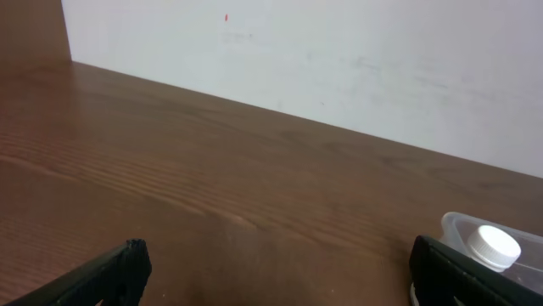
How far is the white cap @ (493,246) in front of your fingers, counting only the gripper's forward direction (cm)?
Roughly 8.4 cm.
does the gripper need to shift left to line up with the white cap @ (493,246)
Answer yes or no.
No.
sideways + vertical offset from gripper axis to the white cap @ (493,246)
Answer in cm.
16.7 cm right, 8.2 cm down.
